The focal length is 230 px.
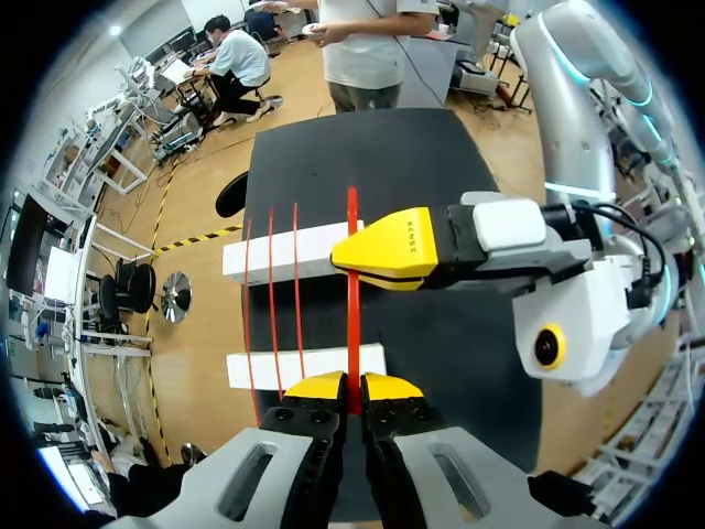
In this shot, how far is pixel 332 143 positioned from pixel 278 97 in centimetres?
199.9

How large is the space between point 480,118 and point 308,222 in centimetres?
212.6

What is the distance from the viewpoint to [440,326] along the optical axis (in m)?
0.458

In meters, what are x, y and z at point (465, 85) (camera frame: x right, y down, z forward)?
(1.038, -1.810, 1.525)

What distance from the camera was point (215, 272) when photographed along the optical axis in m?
1.358

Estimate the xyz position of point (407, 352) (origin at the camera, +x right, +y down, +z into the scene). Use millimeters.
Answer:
(100, 161, 449)

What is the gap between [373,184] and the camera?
551mm

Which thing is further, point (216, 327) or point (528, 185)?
point (528, 185)

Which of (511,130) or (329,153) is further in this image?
(511,130)

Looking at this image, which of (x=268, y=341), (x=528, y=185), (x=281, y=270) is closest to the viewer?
(x=281, y=270)

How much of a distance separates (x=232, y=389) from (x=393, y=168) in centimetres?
144.0

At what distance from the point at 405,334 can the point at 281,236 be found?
31.0 cm

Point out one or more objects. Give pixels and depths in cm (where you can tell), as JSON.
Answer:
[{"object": "red tape", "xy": [354, 298]}, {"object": "dark table", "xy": [441, 154], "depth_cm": 56.9}]

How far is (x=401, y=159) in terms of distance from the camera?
569 mm

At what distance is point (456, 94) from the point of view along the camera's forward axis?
170.1cm

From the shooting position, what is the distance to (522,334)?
0.127 m

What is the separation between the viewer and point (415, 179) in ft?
1.804

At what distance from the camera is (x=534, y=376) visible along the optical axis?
109mm
